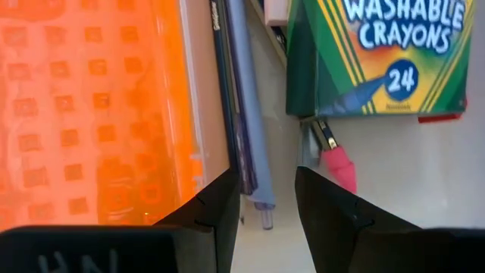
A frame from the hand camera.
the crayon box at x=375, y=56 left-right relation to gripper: Right.
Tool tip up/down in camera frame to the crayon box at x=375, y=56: Up.
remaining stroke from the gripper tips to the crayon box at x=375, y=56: 10 millimeters.
